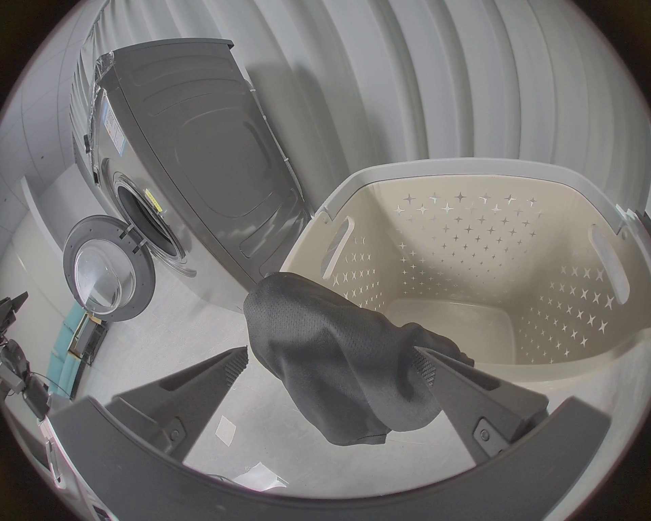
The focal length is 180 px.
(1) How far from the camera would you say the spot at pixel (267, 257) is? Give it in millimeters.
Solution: about 470 mm
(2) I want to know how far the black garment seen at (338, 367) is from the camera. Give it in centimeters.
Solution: about 9.7 cm
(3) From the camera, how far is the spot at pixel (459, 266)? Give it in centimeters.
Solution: about 30.7 cm
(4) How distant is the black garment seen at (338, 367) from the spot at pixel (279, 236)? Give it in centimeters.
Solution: about 46.5 cm
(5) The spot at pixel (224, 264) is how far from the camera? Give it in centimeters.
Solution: about 35.8 cm
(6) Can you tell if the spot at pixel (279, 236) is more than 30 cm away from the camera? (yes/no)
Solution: yes
